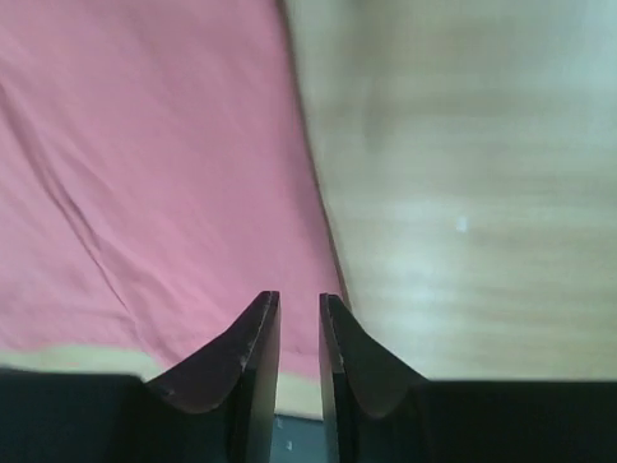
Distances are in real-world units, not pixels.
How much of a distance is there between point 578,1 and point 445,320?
0.14 metres

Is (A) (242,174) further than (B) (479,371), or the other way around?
(B) (479,371)

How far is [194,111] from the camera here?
0.19 m

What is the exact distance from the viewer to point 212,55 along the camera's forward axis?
17.4cm

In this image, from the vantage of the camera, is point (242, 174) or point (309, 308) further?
point (309, 308)

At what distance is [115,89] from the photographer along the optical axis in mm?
192

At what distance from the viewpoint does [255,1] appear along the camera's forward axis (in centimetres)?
15.8

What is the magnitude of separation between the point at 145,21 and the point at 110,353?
23.3 cm

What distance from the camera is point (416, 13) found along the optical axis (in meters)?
0.15

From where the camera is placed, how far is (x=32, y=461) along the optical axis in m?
0.03

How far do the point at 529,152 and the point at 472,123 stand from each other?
22mm

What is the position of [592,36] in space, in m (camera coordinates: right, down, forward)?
(0.080, -0.055, 0.142)

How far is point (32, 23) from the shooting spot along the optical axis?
182 mm

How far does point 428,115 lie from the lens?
0.17 metres

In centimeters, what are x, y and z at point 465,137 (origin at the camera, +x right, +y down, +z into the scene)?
(5.4, -3.2, 17.0)

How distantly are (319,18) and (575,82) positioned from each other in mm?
80

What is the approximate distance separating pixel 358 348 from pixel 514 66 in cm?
10.6

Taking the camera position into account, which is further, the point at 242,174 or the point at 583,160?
the point at 242,174

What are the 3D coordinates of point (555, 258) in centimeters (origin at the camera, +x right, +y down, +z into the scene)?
(9.6, 1.0, 19.3)

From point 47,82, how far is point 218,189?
79 mm

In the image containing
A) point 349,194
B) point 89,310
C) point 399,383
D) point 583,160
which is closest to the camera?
point 399,383

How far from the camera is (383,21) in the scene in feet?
0.50

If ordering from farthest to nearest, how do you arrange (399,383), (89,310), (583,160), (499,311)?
(89,310) → (499,311) → (583,160) → (399,383)
